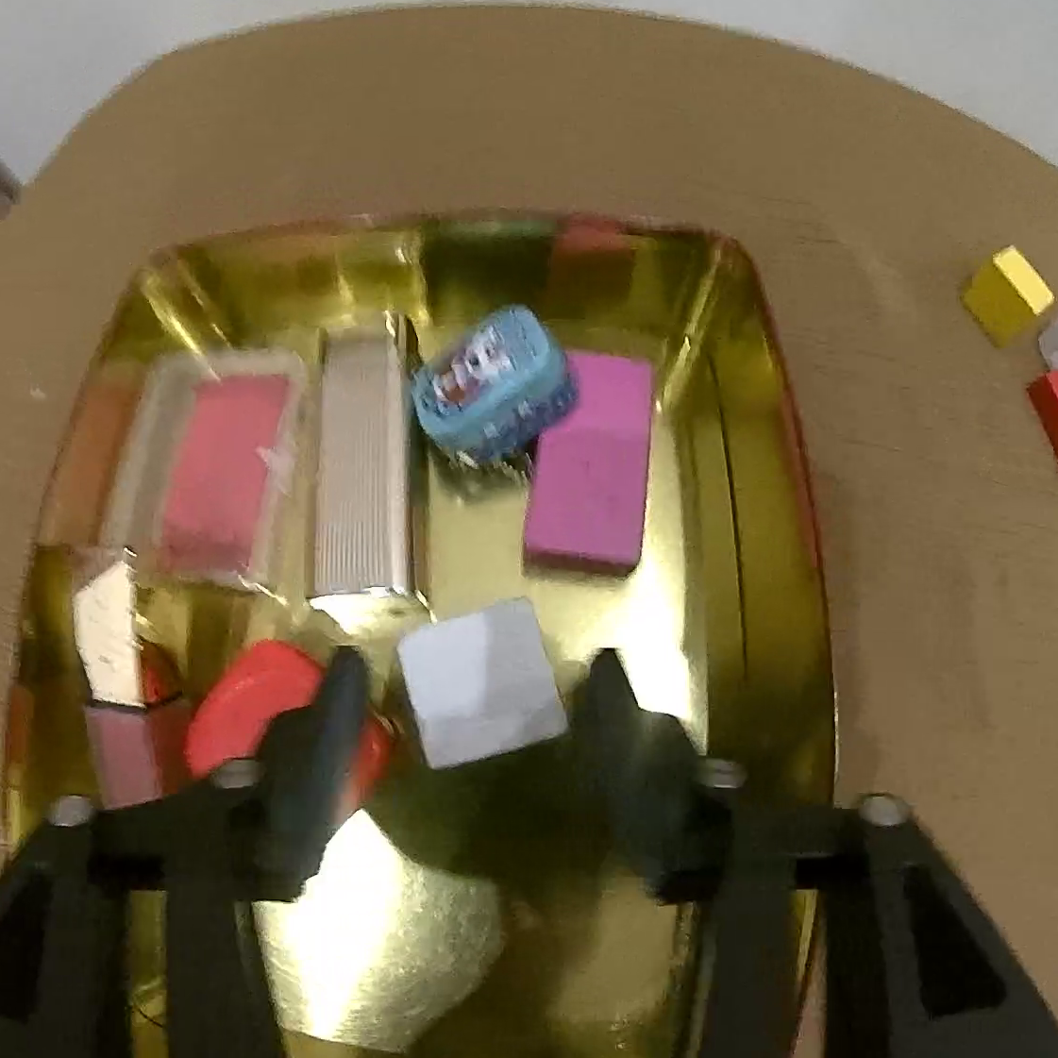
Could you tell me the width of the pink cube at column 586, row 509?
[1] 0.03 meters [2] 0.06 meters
1
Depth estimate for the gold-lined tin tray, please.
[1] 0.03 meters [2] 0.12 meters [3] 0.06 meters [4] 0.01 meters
2
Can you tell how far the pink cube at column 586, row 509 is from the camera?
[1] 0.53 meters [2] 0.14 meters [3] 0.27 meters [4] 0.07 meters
2
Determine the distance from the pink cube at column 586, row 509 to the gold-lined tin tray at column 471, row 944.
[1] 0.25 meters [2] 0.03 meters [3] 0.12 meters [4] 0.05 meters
3
